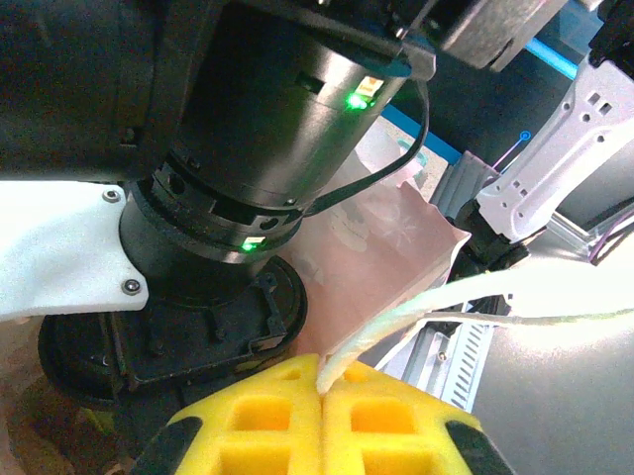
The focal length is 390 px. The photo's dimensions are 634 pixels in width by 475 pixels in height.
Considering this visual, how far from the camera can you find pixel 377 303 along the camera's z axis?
0.812 feet

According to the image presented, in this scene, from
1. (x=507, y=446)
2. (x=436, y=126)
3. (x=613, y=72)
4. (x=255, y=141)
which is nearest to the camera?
(x=255, y=141)

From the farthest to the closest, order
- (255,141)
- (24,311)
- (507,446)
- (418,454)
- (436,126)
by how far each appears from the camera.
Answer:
1. (436,126)
2. (507,446)
3. (24,311)
4. (255,141)
5. (418,454)

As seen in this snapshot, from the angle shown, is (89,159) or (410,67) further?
(410,67)

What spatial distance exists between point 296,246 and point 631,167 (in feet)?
2.091

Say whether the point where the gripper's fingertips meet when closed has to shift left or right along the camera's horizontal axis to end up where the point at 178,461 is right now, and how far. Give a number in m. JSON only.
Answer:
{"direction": "left", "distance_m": 0.020}

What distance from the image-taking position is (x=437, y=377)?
0.443m

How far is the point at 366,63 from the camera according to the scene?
0.269ft

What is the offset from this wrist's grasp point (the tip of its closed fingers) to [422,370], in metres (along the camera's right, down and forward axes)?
(0.120, 0.119, 0.348)

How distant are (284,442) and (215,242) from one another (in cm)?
7.3

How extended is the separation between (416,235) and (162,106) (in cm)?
17.0

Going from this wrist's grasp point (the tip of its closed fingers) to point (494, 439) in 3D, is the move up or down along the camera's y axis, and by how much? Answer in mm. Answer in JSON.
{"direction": "down", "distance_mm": 193}

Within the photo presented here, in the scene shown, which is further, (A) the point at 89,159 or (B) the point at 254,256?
(B) the point at 254,256

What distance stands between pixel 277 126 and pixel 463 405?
44.6cm

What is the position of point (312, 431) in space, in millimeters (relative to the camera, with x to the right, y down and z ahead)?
(-1, 31, 60)

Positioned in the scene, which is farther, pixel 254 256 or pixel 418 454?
pixel 254 256

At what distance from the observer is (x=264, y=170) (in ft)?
0.323

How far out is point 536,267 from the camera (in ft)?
2.062

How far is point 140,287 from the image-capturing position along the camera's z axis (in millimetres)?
133

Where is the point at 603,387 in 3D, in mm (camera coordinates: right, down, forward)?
(401, 210, 532)

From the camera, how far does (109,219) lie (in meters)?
0.142

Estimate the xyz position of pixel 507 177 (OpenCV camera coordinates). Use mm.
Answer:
(188, -58, 377)

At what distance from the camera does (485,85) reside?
66.4 centimetres

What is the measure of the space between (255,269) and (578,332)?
0.617 m

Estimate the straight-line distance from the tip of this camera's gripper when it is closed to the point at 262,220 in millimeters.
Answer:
48

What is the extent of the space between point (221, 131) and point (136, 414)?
9.9cm

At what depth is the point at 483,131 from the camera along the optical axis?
28.02 inches
